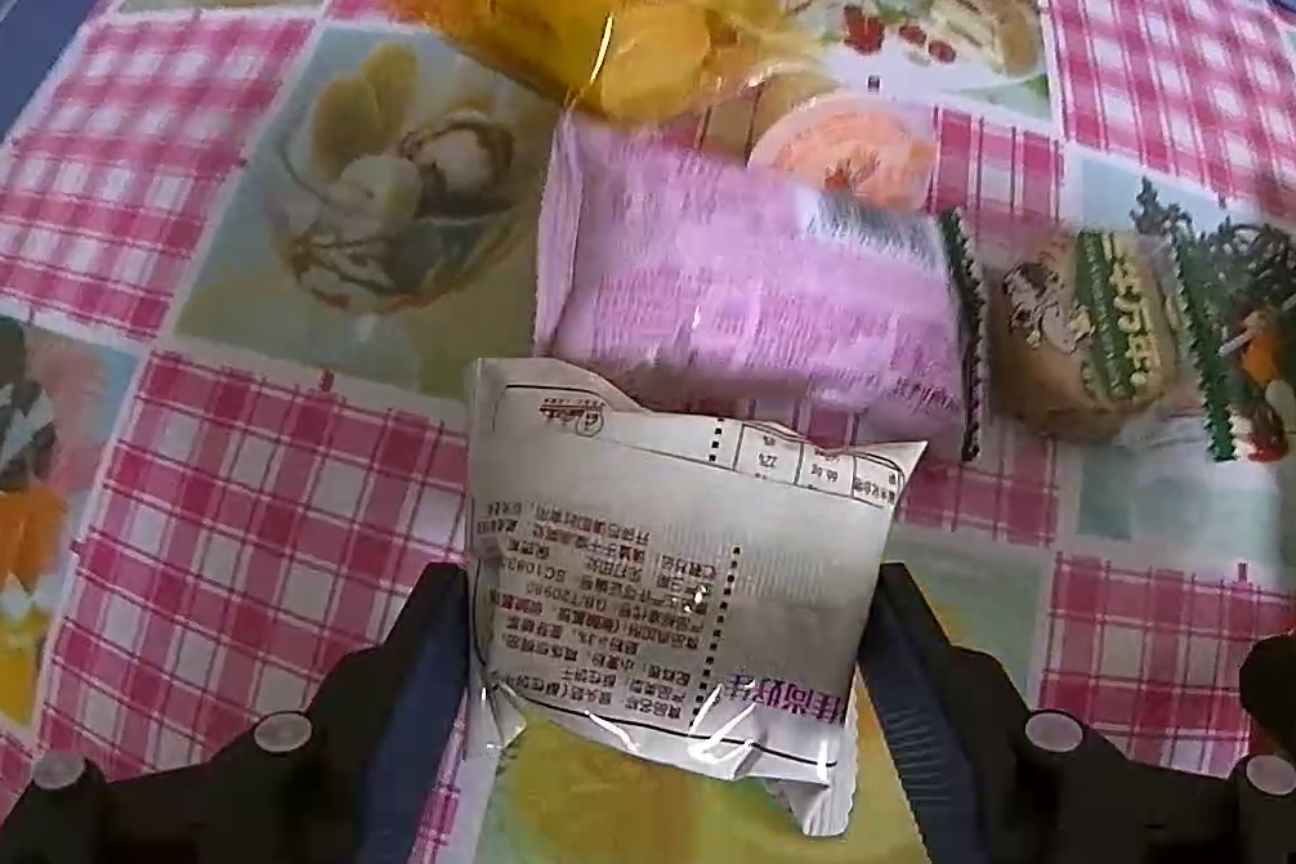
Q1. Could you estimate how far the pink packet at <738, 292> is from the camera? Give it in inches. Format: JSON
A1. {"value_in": 5.7}

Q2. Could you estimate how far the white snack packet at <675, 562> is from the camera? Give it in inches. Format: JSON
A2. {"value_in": 4.3}

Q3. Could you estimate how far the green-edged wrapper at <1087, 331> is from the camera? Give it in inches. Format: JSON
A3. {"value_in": 6.7}

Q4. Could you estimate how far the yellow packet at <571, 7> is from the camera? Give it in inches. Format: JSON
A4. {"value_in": 7.0}

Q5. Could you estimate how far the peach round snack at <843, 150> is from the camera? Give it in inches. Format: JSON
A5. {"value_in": 6.9}

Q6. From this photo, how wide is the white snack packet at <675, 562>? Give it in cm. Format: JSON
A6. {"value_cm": 5.8}

